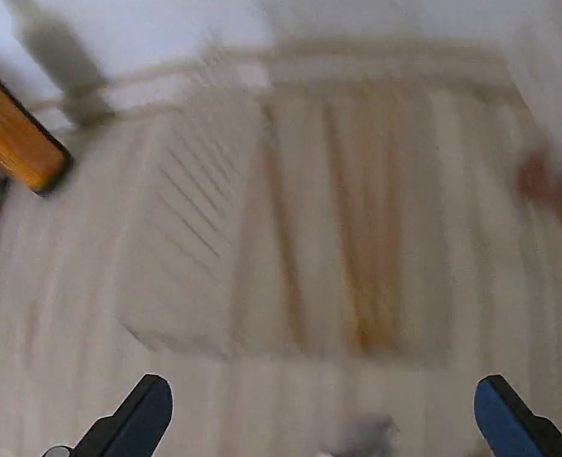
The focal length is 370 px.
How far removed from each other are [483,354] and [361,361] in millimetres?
83

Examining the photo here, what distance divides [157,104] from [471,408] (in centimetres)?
39.6

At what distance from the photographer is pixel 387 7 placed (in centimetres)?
25.3

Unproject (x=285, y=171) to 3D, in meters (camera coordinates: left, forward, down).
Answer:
(-0.003, 0.298, -0.047)

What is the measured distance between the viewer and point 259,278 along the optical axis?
0.263m

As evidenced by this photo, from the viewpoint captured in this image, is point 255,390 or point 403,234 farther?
point 403,234

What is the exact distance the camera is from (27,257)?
326mm

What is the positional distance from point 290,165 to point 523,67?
0.658 feet

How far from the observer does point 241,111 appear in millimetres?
340

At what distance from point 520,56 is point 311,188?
195mm

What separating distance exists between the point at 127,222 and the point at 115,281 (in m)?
0.054

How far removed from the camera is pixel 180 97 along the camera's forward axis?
0.359 metres

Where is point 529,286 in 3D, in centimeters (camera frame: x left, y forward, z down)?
(-17.6, 21.8, 3.8)

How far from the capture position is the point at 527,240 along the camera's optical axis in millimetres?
233

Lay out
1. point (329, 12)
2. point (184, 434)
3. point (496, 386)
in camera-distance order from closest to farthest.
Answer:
point (496, 386)
point (184, 434)
point (329, 12)

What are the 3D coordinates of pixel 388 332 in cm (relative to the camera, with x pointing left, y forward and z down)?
(-7.0, 22.7, 6.8)

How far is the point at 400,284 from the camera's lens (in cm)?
24.0

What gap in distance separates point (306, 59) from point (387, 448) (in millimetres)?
316

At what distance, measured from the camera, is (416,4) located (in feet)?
0.801

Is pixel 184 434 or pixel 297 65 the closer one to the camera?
pixel 184 434

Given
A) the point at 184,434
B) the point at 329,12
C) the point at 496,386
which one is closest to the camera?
the point at 496,386

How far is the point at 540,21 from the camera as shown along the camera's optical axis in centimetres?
17.4
